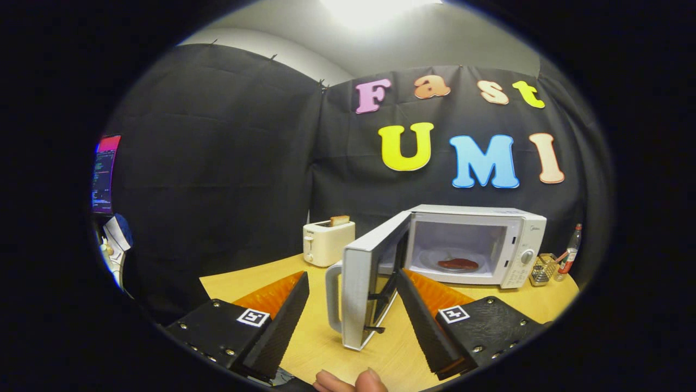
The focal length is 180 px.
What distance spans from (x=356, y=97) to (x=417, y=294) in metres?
1.282

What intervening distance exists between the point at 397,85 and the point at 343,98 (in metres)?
0.391

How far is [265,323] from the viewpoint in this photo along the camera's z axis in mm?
60

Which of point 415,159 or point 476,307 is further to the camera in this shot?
point 415,159

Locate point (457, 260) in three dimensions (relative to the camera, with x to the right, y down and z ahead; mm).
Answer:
(331, 211, 474)

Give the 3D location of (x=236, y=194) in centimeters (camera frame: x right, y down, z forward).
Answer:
(-57.7, -4.9, 74.1)

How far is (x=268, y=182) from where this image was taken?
877mm

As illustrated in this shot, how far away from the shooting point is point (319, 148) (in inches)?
42.98

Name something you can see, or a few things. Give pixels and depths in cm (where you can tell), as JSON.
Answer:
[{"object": "screen", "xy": [105, 175]}, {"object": "white microwave", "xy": [473, 245]}, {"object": "small wire basket", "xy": [542, 269]}, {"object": "pale toaster", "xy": [328, 242], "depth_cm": 56.7}, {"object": "food", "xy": [457, 264], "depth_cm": 44.6}, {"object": "desk", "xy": [321, 343]}]

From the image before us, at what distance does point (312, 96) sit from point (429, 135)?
88.4 cm

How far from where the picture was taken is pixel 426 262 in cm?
50.5

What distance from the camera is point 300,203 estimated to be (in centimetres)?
103.9

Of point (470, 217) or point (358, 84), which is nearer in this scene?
point (470, 217)

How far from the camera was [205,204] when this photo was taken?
24.11 inches

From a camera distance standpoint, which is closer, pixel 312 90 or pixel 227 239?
pixel 227 239

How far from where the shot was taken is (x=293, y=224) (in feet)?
3.281

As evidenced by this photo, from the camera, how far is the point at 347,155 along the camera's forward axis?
1019mm

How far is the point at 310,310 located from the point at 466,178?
82.6cm
